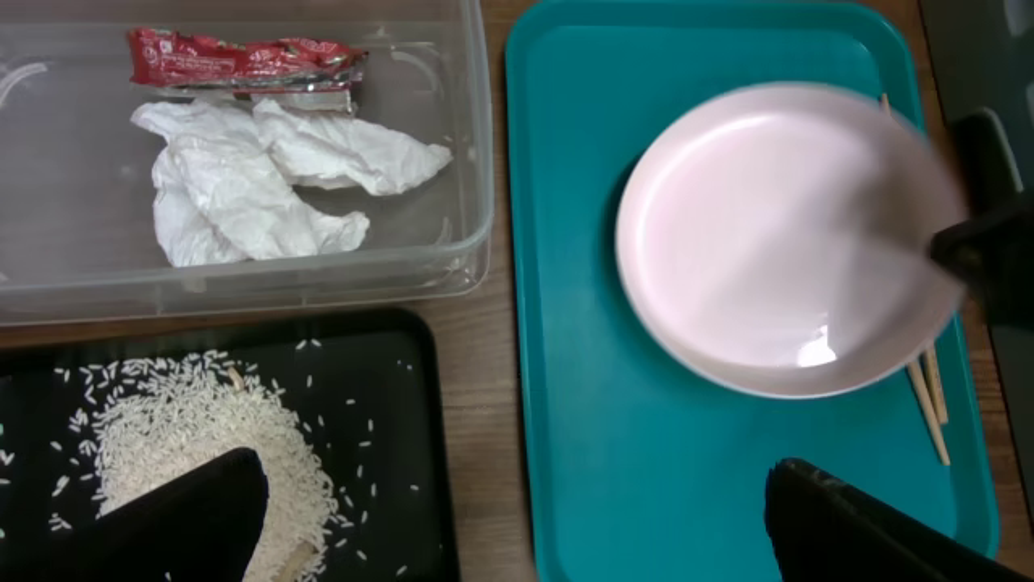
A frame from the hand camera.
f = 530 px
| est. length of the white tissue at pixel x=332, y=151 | 0.10 metres |
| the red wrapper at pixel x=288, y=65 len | 0.12 metres |
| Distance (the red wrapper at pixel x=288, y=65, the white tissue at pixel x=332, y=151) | 0.06 metres |
